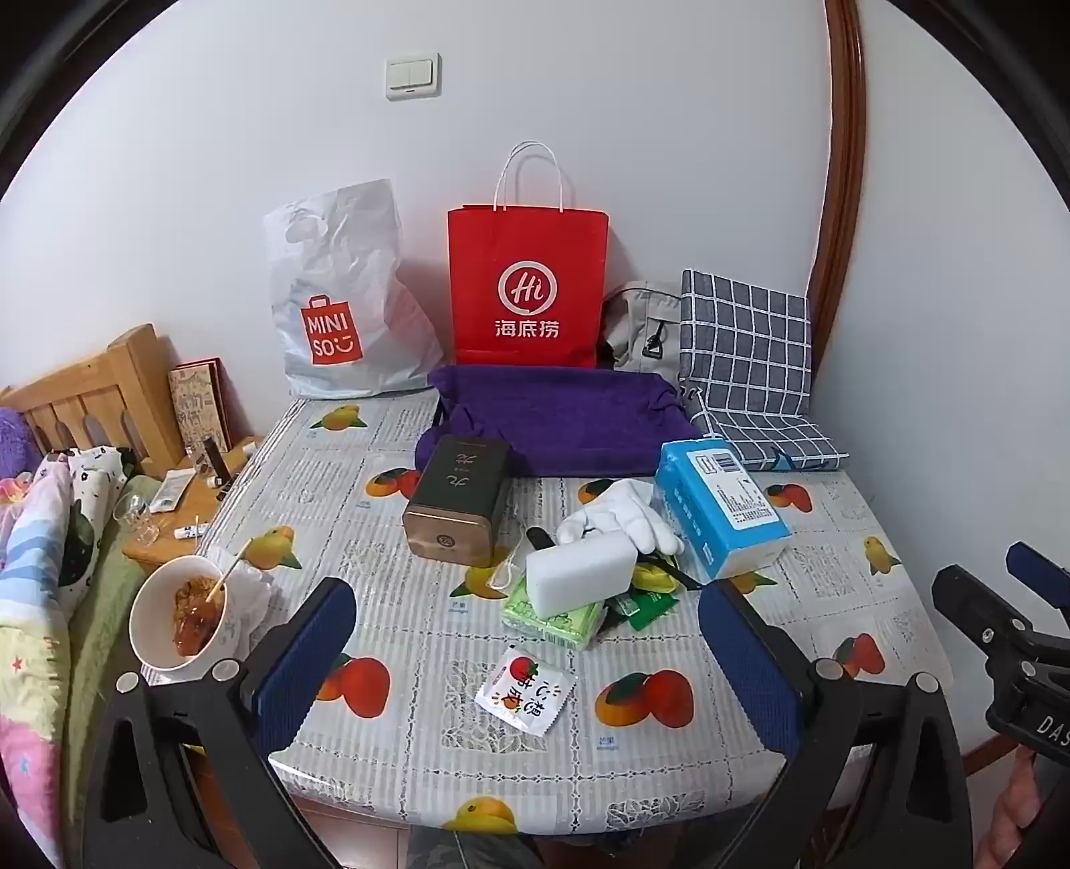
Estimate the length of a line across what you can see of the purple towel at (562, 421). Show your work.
Real size ≈ 34.7 cm
Edge pixels: (437, 419), (691, 425)
Apparent size = √((691 − 437)² + (425 − 419)²) = 254 px
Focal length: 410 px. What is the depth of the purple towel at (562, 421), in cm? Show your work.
Distance = focal length × real size ÷ apparent size = 410 × 34.7 ÷ 254 = 56.0 cm
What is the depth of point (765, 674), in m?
0.068
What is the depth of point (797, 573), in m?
0.374
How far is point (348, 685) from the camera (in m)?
0.276
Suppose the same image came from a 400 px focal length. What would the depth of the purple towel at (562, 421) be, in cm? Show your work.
Distance = focal length × real size ÷ apparent size = 400 × 34.7 ÷ 254 = 54.6 cm
